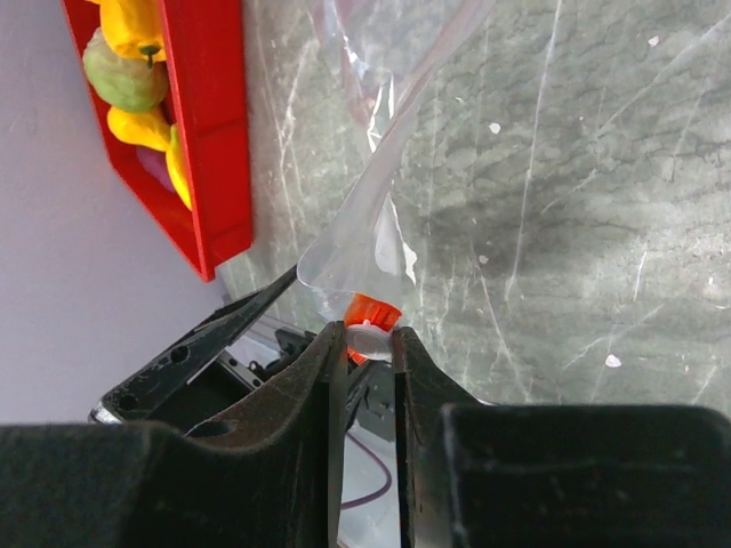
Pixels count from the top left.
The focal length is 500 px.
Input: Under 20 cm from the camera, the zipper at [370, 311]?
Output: yes
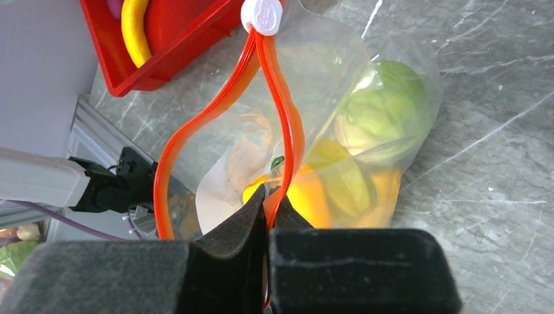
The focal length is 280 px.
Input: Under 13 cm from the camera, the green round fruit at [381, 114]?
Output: no
